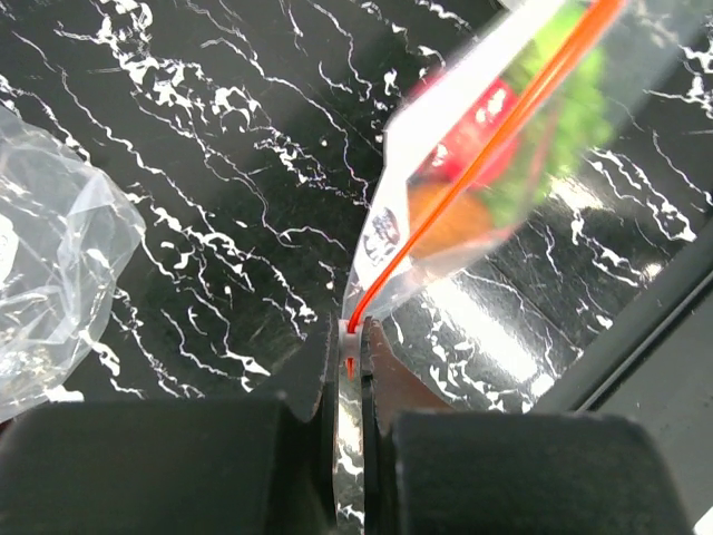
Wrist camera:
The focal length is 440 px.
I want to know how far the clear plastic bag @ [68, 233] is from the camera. approximately 12.5 inches
